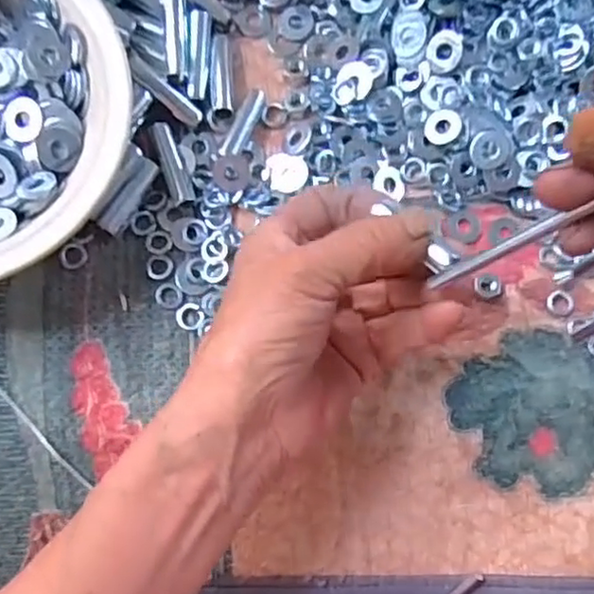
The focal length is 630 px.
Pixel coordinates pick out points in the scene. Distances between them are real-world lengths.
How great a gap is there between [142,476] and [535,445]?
19.6 centimetres

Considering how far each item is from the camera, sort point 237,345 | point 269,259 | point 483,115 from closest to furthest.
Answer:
point 237,345
point 269,259
point 483,115

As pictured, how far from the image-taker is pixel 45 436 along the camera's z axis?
0.295 m

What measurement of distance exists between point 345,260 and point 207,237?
0.113 m

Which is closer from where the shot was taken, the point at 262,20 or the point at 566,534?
the point at 566,534

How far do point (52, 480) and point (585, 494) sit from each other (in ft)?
0.872

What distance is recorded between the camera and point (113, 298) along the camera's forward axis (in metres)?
0.323

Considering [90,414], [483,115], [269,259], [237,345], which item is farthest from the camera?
[483,115]

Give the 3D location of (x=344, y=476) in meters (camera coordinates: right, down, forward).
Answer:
(0.024, 0.092, 0.308)

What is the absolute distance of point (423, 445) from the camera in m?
0.305

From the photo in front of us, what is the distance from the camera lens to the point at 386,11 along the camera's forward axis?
36.3 cm

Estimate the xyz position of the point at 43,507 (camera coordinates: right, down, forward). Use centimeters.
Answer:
(-12.6, 10.5, 29.6)

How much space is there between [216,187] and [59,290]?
0.312ft

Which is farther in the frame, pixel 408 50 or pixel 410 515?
pixel 408 50

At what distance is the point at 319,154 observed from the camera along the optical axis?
13.71 inches

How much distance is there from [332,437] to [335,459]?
1.2 centimetres

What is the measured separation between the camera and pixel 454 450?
1.004ft

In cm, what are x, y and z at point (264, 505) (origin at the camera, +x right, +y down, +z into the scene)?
(-1.7, 10.8, 30.7)

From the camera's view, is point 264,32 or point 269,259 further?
point 264,32

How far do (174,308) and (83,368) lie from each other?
0.176 ft

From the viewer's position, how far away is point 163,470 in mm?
228

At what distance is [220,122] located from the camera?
353mm

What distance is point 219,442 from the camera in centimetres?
22.6
